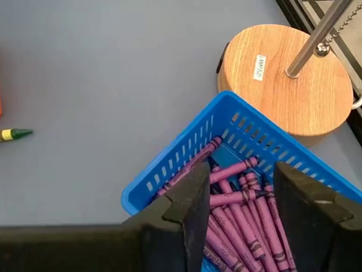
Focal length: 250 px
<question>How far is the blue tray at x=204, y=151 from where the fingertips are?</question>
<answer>4.0 inches</answer>
